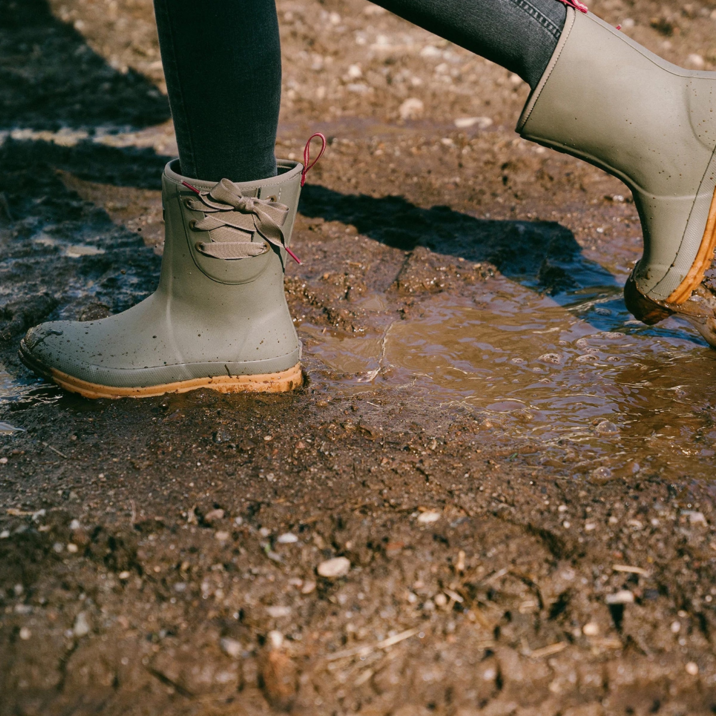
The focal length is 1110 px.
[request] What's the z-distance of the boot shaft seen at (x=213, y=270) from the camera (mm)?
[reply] 1076 millimeters
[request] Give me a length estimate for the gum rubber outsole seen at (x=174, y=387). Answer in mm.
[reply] 289 millimeters
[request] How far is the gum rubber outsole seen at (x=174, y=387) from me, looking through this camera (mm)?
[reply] 1137 millimeters
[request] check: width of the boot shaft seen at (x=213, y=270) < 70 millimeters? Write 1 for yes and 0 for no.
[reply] 0
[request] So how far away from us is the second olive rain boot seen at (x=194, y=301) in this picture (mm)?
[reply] 1102 millimeters
